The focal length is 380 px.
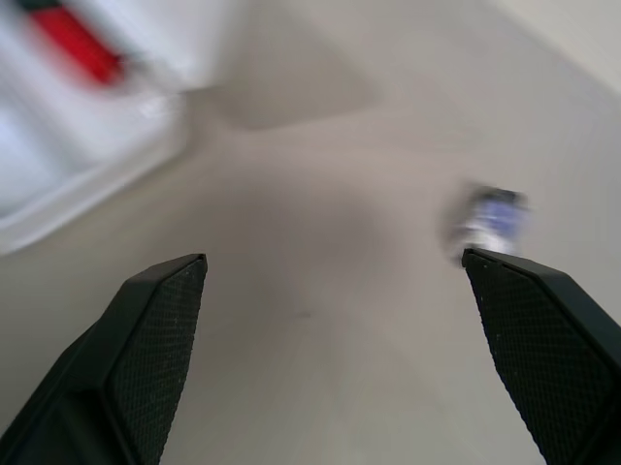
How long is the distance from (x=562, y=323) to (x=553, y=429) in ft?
0.06

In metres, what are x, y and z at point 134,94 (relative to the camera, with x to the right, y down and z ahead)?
(-0.072, -0.058, 0.159)

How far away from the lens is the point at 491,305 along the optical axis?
0.09m

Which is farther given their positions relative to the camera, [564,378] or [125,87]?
[125,87]

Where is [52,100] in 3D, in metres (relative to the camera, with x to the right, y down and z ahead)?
(-0.102, -0.053, 0.152)

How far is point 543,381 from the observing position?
6.9 centimetres

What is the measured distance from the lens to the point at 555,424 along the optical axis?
6.6cm

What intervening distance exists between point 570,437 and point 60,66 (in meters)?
0.20

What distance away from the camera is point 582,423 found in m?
0.06

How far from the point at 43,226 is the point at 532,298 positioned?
0.15 m

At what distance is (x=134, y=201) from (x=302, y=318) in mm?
79

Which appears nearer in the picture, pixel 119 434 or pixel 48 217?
pixel 119 434

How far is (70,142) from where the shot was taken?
14.7cm

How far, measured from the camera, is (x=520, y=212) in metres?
0.17

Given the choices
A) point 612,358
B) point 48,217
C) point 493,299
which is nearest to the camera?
point 612,358

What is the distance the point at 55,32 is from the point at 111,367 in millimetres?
158

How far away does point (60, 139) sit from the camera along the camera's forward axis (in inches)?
5.80

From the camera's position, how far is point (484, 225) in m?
0.17

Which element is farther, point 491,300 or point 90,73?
point 90,73

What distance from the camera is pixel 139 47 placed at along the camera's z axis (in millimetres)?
153

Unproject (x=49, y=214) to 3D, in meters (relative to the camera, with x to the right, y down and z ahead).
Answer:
(-0.092, -0.006, 0.137)

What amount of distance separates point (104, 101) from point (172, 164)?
4.1cm

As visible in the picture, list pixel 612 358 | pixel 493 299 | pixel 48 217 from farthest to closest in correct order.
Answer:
pixel 48 217 → pixel 493 299 → pixel 612 358
